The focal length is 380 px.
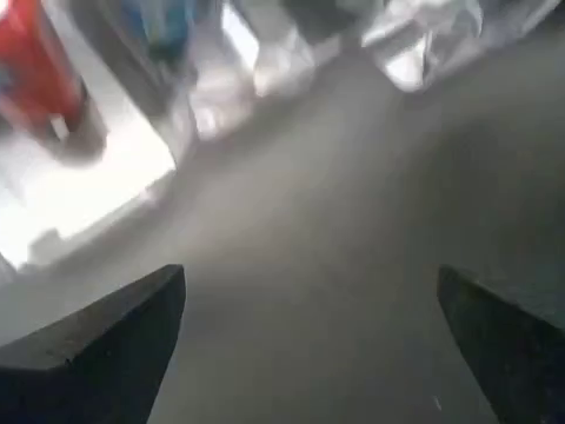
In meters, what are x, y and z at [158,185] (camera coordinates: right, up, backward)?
(-0.104, 0.022, -0.317)

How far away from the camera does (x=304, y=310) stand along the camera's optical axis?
330 mm

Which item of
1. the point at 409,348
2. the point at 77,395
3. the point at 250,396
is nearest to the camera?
the point at 77,395

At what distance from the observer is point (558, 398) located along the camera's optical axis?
0.207 feet

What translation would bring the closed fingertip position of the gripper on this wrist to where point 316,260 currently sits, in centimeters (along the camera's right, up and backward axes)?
(2.2, -2.3, -22.9)

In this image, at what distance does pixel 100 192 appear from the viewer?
0.304m

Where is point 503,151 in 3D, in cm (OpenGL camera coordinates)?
(23.1, 6.3, -40.2)

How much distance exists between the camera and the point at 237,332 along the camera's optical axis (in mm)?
314

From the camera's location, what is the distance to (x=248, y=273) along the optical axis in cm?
32.3

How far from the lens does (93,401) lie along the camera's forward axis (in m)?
0.062

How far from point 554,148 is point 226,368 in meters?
0.410

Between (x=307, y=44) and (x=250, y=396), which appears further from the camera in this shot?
(x=307, y=44)

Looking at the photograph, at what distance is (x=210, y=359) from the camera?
30.6 centimetres

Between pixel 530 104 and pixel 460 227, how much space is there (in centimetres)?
16.9

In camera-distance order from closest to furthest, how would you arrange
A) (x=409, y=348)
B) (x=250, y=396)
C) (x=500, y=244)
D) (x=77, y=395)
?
1. (x=77, y=395)
2. (x=250, y=396)
3. (x=409, y=348)
4. (x=500, y=244)

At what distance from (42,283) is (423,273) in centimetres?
32.5

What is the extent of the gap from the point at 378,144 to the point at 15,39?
0.954 ft

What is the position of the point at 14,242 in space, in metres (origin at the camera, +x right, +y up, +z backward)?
(-0.205, -0.023, -0.285)

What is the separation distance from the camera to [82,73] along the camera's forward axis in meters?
0.315

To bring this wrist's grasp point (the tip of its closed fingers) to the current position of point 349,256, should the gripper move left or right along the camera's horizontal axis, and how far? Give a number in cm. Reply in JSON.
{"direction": "right", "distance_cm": 5.2}

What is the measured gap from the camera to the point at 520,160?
405 mm

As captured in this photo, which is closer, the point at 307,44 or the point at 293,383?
the point at 293,383

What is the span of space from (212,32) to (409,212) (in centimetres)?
24.8

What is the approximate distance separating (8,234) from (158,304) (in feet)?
0.880

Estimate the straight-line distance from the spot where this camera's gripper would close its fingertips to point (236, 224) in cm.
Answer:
22.3

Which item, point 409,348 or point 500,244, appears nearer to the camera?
point 409,348

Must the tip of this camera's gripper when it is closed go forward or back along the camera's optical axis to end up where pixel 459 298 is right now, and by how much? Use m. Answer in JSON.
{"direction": "back", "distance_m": 0.021}
